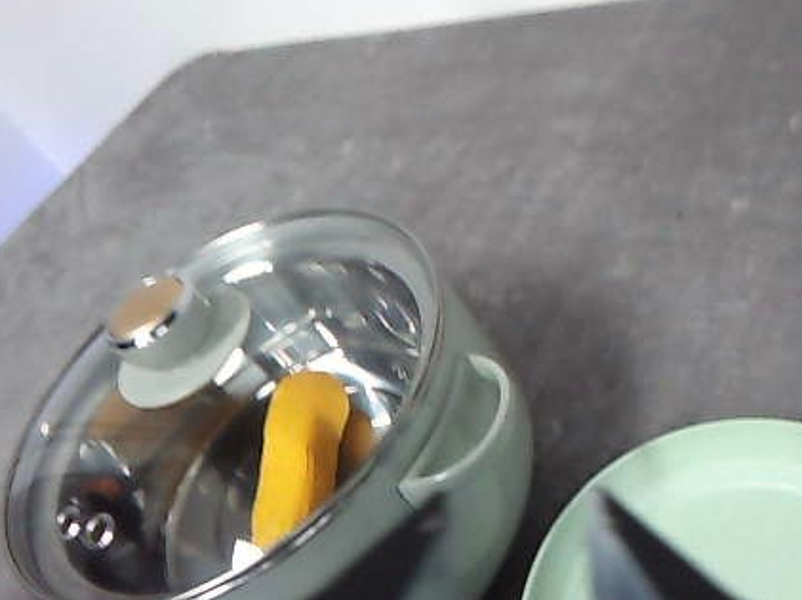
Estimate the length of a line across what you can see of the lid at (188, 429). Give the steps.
True size ≈ 24.1 cm
Edges: (29, 585), (397, 228)
Size in pixels = √((397 - 29)² + (585 - 228)²) = 513 px
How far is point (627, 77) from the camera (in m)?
0.714
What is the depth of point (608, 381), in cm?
51.2
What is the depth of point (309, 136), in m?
0.867
